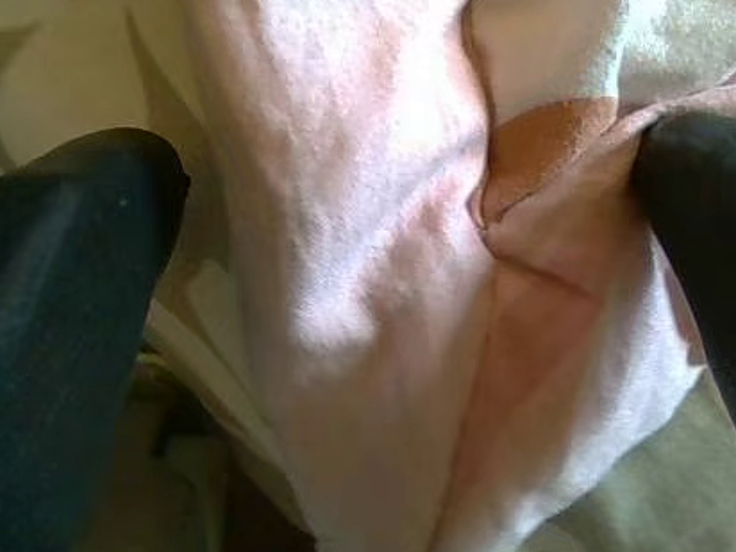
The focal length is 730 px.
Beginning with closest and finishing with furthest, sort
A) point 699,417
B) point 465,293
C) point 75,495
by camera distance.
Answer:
point 75,495 → point 465,293 → point 699,417

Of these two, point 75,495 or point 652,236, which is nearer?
point 75,495

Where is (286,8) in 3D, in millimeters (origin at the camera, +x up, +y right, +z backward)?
(29, -9, -77)

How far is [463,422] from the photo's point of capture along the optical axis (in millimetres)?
105

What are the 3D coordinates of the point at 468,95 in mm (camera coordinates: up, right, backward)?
(23, 13, -89)

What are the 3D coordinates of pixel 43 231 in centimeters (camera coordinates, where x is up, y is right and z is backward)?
(0.4, -3.0, -6.8)

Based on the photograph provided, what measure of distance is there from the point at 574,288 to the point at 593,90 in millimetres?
29

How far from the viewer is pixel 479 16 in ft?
0.289

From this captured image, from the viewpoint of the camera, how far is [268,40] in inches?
3.03

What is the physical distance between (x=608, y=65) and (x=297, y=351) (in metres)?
0.052

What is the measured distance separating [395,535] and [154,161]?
0.201ft

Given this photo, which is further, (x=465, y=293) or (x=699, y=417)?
(x=699, y=417)

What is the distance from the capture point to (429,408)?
0.098 meters

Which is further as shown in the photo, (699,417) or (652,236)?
(699,417)

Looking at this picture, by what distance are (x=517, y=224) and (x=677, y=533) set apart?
6.8cm

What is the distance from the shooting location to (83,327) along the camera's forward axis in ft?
0.234

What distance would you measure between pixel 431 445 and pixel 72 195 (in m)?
0.057

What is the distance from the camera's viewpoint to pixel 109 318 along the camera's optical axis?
7.7 cm

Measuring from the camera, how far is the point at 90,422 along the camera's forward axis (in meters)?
0.074

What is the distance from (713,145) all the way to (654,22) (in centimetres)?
1.8

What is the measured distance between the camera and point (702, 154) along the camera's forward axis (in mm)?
84

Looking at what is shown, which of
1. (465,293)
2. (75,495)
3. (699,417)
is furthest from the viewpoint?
(699,417)

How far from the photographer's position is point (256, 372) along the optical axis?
0.093 m
